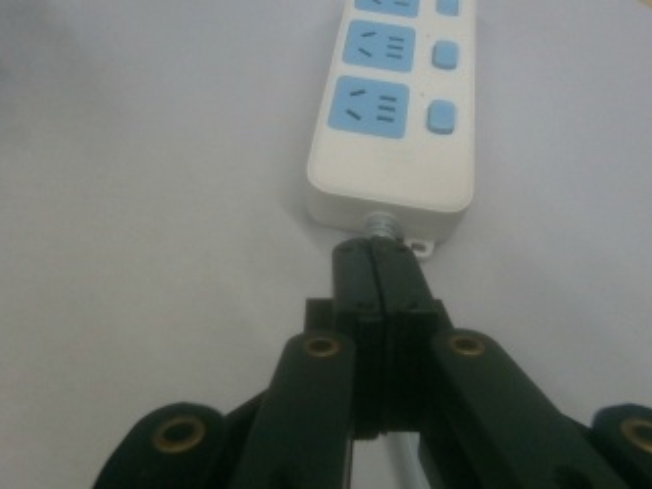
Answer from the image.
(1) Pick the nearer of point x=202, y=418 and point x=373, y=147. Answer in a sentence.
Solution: Pretty sure it's point x=202, y=418.
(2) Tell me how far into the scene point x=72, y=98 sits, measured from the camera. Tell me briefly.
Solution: 23.4 cm, roughly.
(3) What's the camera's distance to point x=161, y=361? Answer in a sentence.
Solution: I'd say 17.5 cm.
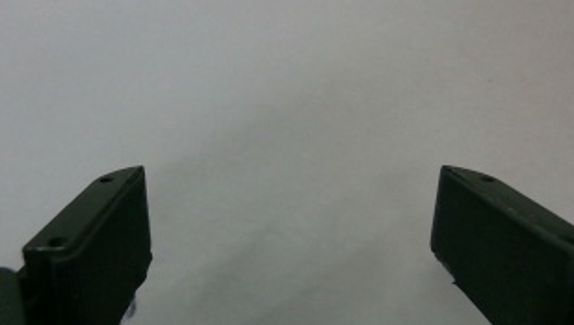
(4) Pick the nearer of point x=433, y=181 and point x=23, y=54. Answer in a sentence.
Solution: Pretty sure it's point x=433, y=181.
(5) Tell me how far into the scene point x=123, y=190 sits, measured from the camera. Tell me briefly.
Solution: 8.2 cm, roughly.
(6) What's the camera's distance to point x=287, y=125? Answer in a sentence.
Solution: I'd say 15.3 cm.
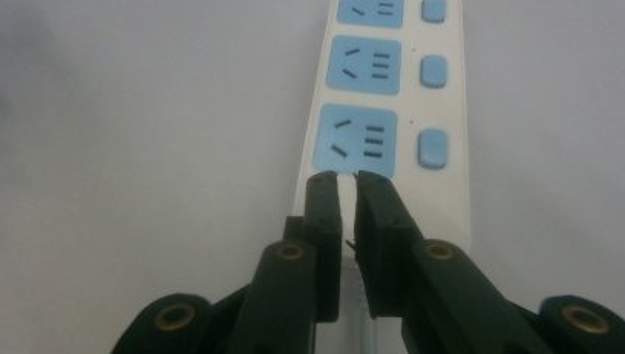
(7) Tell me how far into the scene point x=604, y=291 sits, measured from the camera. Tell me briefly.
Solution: 14.7 cm, roughly.
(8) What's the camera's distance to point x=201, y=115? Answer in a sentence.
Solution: I'd say 18.7 cm.
